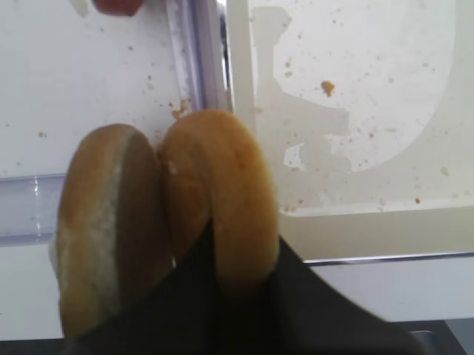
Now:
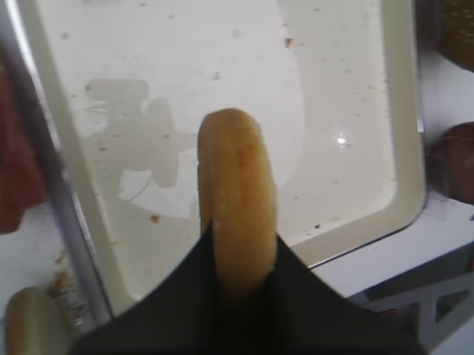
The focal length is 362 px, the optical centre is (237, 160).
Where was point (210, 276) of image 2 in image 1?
on the gripper
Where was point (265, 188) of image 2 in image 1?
moved
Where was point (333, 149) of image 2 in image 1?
out of view
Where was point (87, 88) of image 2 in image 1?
out of view
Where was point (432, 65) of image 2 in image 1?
out of view
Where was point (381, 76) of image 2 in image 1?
out of view
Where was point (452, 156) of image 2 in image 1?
out of view
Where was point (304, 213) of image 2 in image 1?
out of view
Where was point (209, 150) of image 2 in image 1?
moved
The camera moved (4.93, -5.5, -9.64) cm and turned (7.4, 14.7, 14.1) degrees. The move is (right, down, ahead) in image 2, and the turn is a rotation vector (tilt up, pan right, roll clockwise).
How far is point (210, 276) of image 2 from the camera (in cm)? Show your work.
In image 1: it moves with the camera, so can't triangulate
Estimated depth ≈ 8.0 cm
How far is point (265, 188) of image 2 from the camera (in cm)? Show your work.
In image 1: it moved, so can't triangulate
Estimated depth ≈ 8.1 cm
